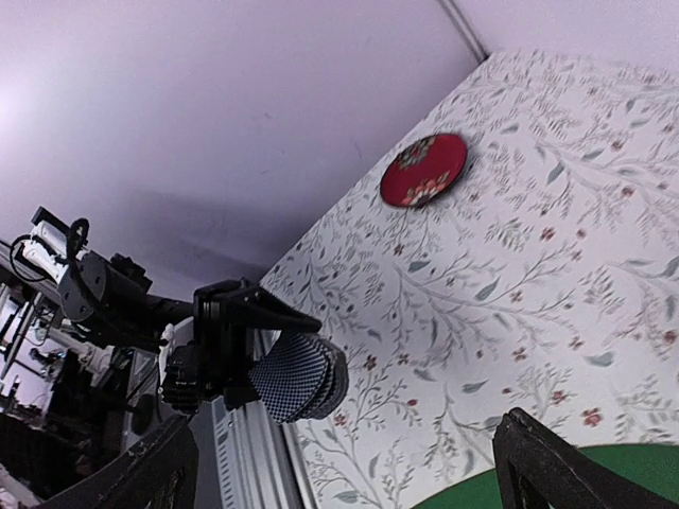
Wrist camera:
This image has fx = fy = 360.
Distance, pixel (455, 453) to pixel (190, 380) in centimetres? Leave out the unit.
23.5
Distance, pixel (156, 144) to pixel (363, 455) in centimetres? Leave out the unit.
61.0
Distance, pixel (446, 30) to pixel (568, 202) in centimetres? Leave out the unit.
50.7
